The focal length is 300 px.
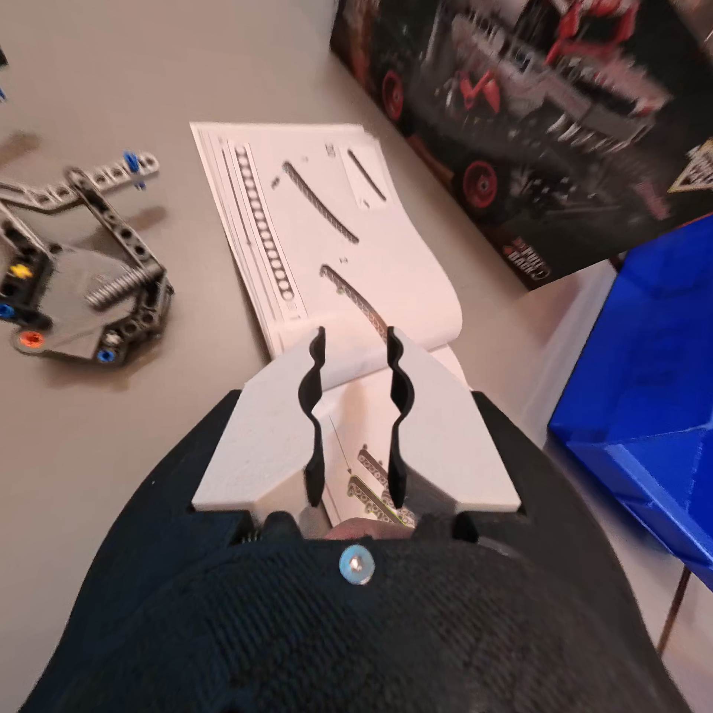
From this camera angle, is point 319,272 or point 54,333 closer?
point 54,333

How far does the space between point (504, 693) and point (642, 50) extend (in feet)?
0.809

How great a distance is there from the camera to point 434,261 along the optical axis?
0.772ft

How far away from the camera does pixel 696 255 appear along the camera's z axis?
0.814 feet

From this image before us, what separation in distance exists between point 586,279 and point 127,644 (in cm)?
39.2

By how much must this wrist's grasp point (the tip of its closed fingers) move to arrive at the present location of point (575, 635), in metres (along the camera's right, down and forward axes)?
(0.031, 0.054, -0.110)

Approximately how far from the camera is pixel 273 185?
0.662 ft

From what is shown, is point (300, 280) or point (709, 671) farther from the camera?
point (709, 671)

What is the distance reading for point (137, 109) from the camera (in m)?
0.180

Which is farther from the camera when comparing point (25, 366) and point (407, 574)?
point (25, 366)

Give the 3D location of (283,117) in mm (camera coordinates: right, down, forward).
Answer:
(-52, -171, 214)

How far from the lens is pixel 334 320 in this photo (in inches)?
7.76

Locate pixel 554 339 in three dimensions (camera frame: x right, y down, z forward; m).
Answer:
(0.181, -0.015, 0.273)

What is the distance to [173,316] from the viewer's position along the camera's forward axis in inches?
6.64

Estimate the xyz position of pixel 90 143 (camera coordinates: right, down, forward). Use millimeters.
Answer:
(-150, -120, 168)

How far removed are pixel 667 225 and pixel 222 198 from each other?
27.3 centimetres

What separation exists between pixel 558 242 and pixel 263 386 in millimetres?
245

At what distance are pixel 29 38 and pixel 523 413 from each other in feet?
1.302

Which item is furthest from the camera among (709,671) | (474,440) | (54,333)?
(709,671)

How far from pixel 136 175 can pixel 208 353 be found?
0.093 m

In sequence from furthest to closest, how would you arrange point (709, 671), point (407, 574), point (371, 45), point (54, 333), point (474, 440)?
point (709, 671)
point (371, 45)
point (54, 333)
point (474, 440)
point (407, 574)

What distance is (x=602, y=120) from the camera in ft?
0.550

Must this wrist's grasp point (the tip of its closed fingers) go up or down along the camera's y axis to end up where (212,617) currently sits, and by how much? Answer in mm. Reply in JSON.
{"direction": "down", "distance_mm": 53}

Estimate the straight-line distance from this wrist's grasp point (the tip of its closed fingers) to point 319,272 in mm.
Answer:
67

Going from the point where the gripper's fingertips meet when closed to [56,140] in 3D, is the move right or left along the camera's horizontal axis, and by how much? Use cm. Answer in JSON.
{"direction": "left", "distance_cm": 16.3}

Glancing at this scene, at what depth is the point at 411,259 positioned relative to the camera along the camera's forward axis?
0.754ft

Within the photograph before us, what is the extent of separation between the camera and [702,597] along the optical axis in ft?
0.932
